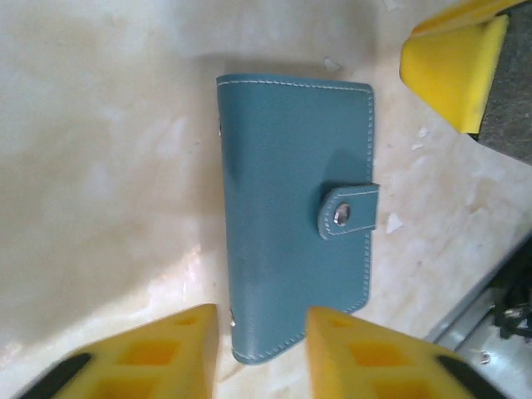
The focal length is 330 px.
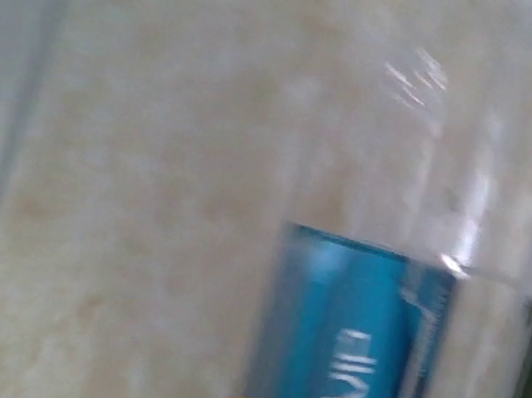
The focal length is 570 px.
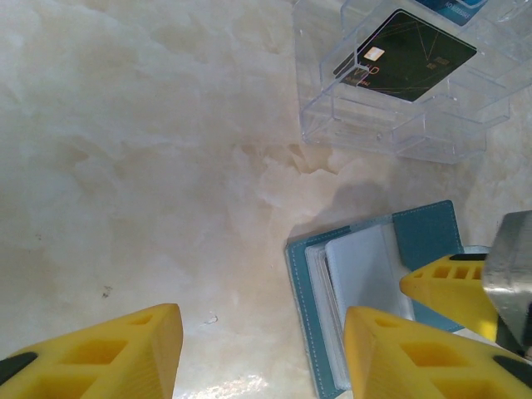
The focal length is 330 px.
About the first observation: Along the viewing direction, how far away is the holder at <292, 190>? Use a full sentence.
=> The holder at <292, 190> appears at a camera distance of 12.1 cm.
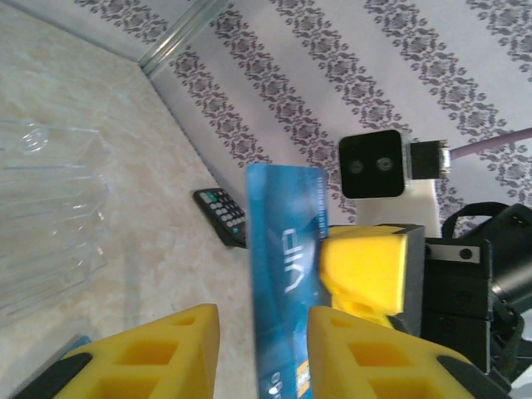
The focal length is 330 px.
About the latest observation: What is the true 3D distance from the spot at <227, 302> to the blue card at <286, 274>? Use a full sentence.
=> Between the spot at <227, 302> and the blue card at <286, 274>, the distance is 37.6 cm.
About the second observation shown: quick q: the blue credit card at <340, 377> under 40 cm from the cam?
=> Yes.
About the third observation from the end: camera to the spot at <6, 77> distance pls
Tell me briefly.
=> The depth of the spot at <6, 77> is 44.0 cm.
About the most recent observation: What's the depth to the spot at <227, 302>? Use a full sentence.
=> The spot at <227, 302> has a depth from the camera of 46.2 cm.
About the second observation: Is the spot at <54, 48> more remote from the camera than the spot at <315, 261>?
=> Yes.
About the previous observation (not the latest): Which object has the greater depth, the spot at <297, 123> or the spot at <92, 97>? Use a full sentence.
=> Of the spot at <297, 123> and the spot at <92, 97>, the camera is farther from the spot at <297, 123>.
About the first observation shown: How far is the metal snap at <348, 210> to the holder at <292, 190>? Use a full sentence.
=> Measured point to point, the metal snap at <348, 210> and the holder at <292, 190> are 2.9 cm apart.
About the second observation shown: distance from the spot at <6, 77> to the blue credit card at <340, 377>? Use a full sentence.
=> The vector from the spot at <6, 77> to the blue credit card at <340, 377> has a length of 38.4 cm.
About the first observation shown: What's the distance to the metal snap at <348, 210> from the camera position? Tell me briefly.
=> The depth of the metal snap at <348, 210> is 13.5 cm.
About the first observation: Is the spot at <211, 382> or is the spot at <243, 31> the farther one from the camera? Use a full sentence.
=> Of the spot at <211, 382> and the spot at <243, 31>, the more remote from the camera is the spot at <243, 31>.
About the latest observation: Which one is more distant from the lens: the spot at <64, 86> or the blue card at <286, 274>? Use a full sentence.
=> Of the two, the spot at <64, 86> and the blue card at <286, 274>, the farther is the spot at <64, 86>.
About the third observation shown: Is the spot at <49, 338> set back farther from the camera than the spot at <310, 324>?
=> No.
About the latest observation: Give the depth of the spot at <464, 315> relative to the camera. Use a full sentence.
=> The image puts the spot at <464, 315> at a depth of 16.2 cm.
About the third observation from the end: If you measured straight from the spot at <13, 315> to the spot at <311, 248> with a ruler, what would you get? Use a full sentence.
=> The direct distance between the spot at <13, 315> and the spot at <311, 248> works out to 31.0 cm.
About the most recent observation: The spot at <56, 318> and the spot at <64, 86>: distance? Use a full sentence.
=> The estimated distance from the spot at <64, 86> to the spot at <56, 318> is 33.3 cm.
